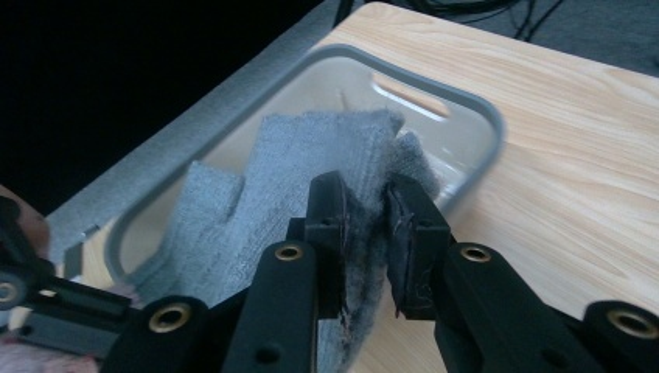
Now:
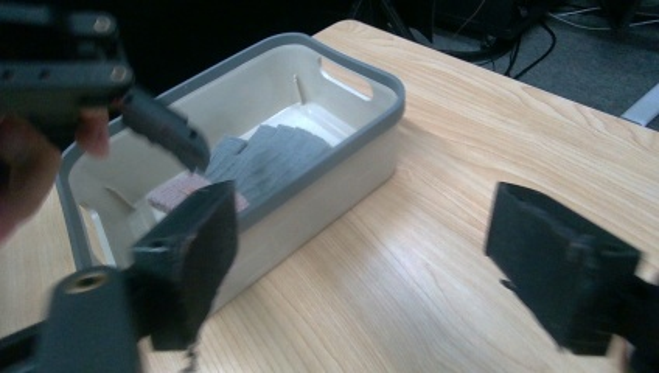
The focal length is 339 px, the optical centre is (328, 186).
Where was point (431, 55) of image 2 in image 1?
[484, 38]
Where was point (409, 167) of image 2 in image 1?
[492, 189]
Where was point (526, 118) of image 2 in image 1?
[621, 112]
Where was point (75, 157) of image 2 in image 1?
[120, 233]
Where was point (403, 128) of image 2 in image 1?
hidden
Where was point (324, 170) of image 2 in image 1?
hidden
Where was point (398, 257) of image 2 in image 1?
hidden
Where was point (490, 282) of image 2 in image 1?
hidden
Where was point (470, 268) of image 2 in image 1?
hidden
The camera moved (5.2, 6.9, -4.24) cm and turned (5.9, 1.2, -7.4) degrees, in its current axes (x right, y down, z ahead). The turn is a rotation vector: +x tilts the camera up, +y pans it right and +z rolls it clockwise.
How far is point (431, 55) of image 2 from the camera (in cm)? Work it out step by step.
Match in image 1: (484, 38)
Lens distortion: small
With the camera's turn undone = (484, 38) rotated by (-5.9, -1.2, 7.4) degrees = (485, 99)
Disparity in x = 485 - 431 = 54 px
Pixels from centre = 485 - 328 = 157 px
Depth = (focal length * move right - pixels from centre * move ahead) / disparity = (339 * 5.2 - 157 * (-4.24)) / 54 = (1762.8 - (-665.68)) / 54 = 2428.48 / 54 = 45.0 cm
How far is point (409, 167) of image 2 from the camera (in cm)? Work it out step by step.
Match in image 1: (492, 189)
Lens distortion: small
With the camera's turn undone = (492, 189) rotated by (-5.9, -1.2, 7.4) degrees = (481, 244)
Disparity in y = 244 - 167 = 77 px
Pixels from centre = 244 - 186 = 58 px
Depth = (focal length * move down - pixels from centre * move ahead) / disparity = (339 * 6.9 - 58 * (-4.24)) / 77 = (2339.1 - (-245.92)) / 77 = 2585.02 / 77 = 33.6 cm
